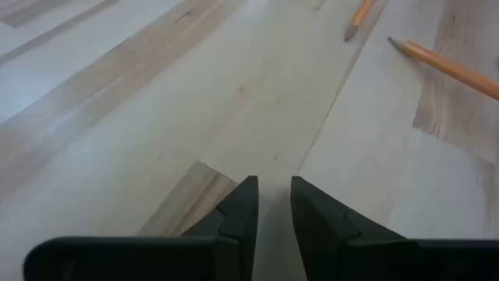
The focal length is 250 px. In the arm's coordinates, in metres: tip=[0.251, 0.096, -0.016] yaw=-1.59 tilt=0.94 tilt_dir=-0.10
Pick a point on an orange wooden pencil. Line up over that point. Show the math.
Orange wooden pencil: at (472, 78)
Where the gripper would land: (273, 187)
Error right in the image ≈ 0.119 m
Error up in the image ≈ 0.065 m
Image right, in the arm's axes = (cos(yaw), sin(yaw)) = (cos(-1.59), sin(-1.59)) = (-0.019, -1.000)
Image up, in the arm's axes = (-sin(yaw), cos(yaw)) = (1.000, -0.019)
Move = error right * image right + error up * image up = 0.119 * (-0.019, -1.000) + 0.065 * (1.000, -0.019) = (0.063, -0.120) m
Goal = tip + move = (0.251, 0.096) + (0.063, -0.120) = (0.314, -0.024) m
Length of the move = sqrt(0.063^2 + (-0.120)^2) = 0.136 m
Already lined up (within 0.02 m)? 0.136 >= 0.02, so no
